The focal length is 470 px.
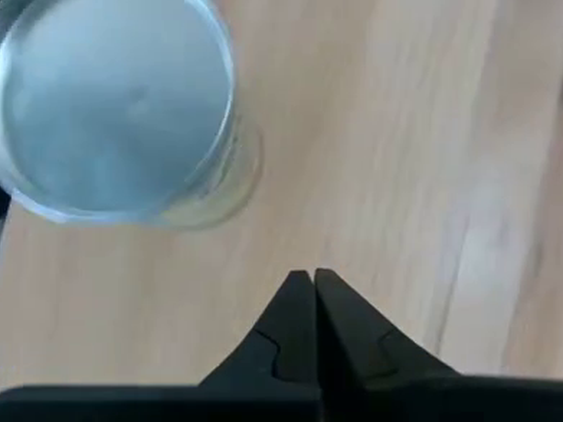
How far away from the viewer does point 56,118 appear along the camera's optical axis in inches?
4.55

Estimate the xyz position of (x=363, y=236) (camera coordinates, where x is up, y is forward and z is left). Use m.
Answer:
(-0.011, 0.202, -0.035)

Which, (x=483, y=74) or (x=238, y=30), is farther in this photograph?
(x=483, y=74)

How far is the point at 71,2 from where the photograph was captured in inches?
4.59

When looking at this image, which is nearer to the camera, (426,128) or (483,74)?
(426,128)

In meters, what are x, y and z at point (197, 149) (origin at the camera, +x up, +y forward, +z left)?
(0.016, 0.119, 0.022)

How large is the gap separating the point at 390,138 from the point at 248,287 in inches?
3.48

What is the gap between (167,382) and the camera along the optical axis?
20.2 centimetres

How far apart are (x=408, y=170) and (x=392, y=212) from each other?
19mm

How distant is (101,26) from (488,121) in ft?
1.008

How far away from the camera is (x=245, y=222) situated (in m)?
0.204

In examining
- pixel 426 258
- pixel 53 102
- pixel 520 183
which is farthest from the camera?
pixel 520 183

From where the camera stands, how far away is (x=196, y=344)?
202 mm

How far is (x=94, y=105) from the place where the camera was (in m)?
0.115

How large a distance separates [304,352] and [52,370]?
18.0 centimetres

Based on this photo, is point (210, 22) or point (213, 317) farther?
point (213, 317)

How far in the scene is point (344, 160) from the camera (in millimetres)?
204

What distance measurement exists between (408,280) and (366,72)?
9.1 centimetres

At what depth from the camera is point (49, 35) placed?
0.382ft

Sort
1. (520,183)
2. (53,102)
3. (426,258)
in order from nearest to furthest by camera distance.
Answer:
1. (53,102)
2. (426,258)
3. (520,183)

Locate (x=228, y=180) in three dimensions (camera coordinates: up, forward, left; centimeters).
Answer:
(1.3, 20.4, 2.4)

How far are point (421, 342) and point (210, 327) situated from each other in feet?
0.648

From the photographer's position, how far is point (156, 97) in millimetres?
116
